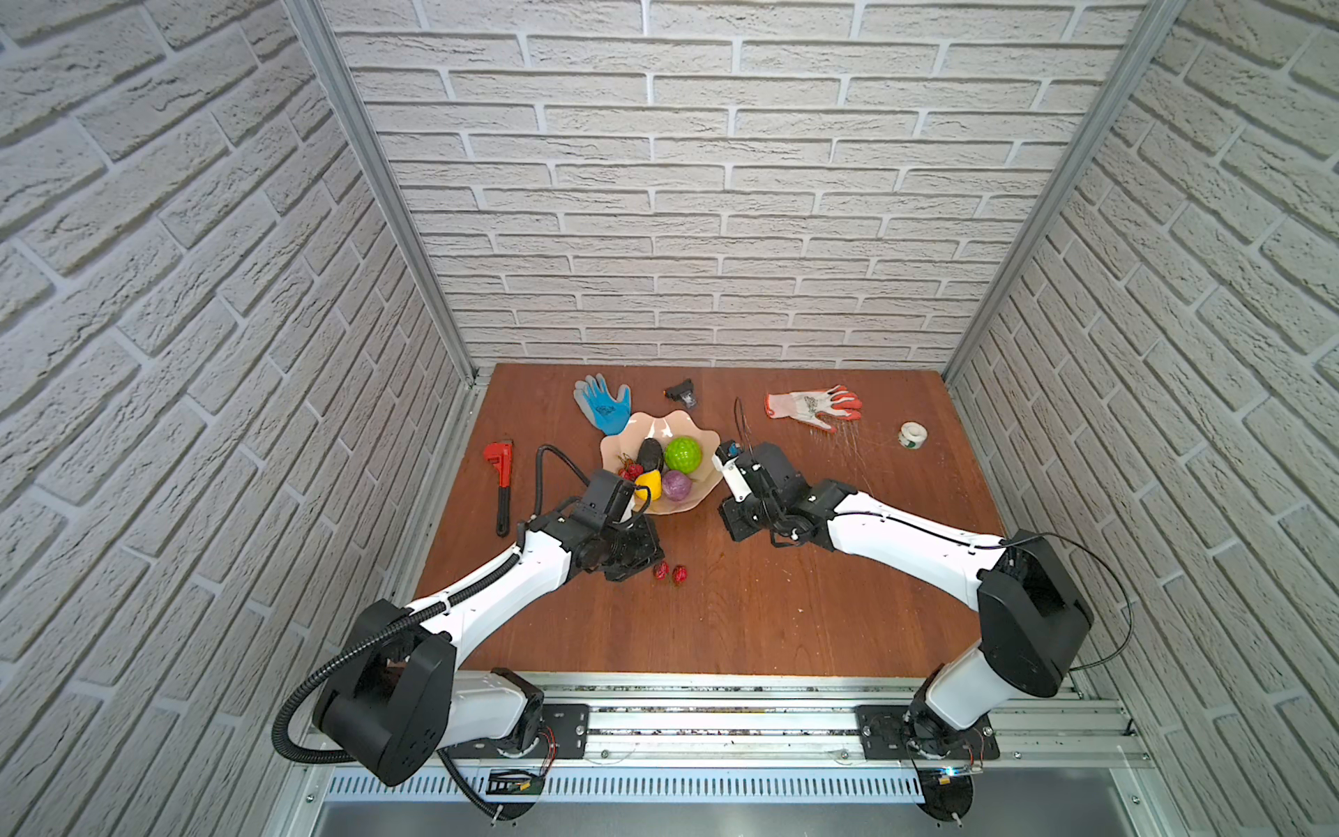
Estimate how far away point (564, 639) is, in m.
0.84
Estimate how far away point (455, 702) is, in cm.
45.6
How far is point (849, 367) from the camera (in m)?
1.28
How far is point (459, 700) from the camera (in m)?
0.51
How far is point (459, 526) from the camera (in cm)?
97.4
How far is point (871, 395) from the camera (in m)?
1.23
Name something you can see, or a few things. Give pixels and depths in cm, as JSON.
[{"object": "purple fake cabbage", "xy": [676, 485], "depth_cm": 96.7}, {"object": "green bumpy fake fruit", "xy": [683, 455], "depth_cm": 99.4}, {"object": "white red work glove", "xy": [815, 407], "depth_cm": 117.7}, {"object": "black small relay part", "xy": [684, 392], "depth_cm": 118.7}, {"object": "white tape roll", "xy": [913, 434], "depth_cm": 110.5}, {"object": "blue work glove", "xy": [609, 415], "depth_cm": 114.4}]
